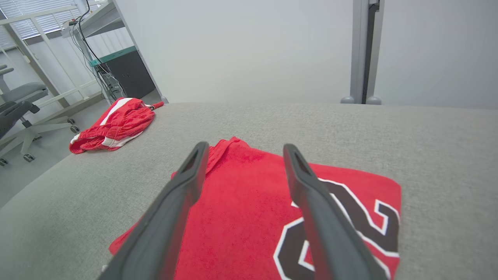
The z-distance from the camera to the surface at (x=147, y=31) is 0.860 m.
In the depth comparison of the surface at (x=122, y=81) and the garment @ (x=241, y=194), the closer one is the garment @ (x=241, y=194).
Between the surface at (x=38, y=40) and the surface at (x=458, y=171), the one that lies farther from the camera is the surface at (x=38, y=40).
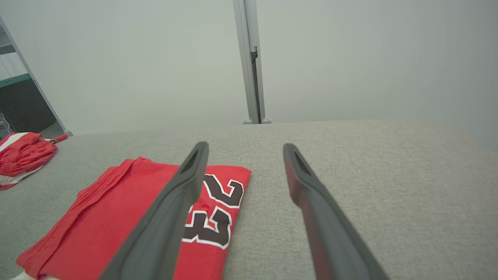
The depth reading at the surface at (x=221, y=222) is 0.192 m.
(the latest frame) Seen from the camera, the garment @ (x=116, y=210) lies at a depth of 0.219 m.
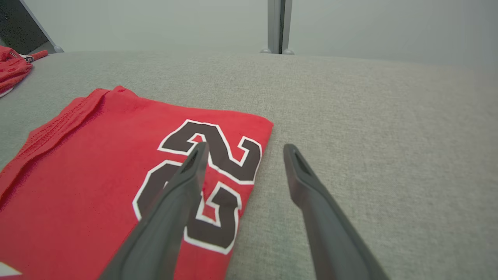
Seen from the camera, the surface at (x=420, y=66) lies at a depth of 0.276 m.
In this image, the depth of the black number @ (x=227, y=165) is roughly 0.133 m.
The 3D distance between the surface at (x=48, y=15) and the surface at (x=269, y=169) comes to 1.100 m.
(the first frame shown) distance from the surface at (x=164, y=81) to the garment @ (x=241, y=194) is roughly 1.012 m
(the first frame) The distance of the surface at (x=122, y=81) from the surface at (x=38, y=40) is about 1.390 m.
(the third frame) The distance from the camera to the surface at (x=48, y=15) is 0.695 m.
